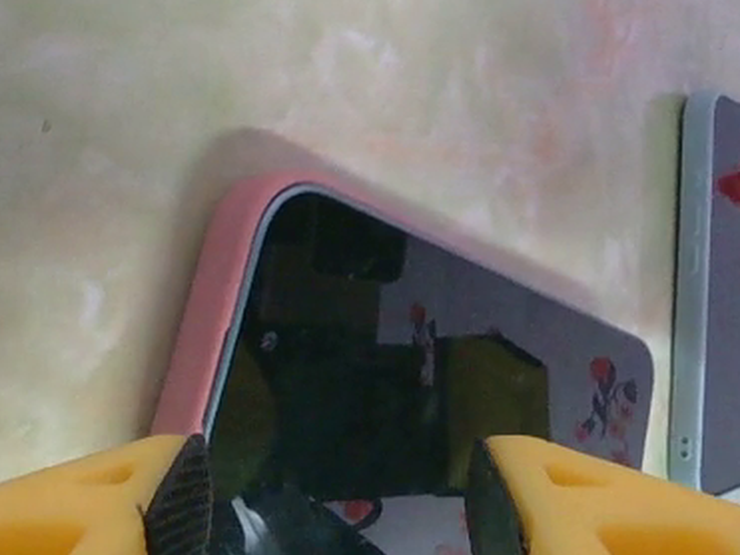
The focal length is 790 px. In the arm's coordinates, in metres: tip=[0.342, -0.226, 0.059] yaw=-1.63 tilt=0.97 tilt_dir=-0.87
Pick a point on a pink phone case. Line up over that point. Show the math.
Pink phone case: pixel (216, 320)
Going straight down, the gripper lands at: (161, 385)
Offset right in the image ≈ 0.006 m
Offset up in the image ≈ 0.009 m
Image right, in the arm's axes = (cos(yaw), sin(yaw)) = (cos(-1.63), sin(-1.63)) = (-0.059, -0.998)
Image up, in the arm's axes = (-sin(yaw), cos(yaw)) = (0.998, -0.059)
Move = offset right × image right + offset up × image up = 0.006 × (-0.059, -0.998) + 0.009 × (0.998, -0.059) = (0.009, -0.007) m
Goal = tip + move = (0.342, -0.226) + (0.009, -0.007) = (0.351, -0.233) m
Length of the move = √(0.009² + (-0.007)²) = 0.011 m
Lined up before the move (within 0.02 m)? 0.011 < 0.02, so yes
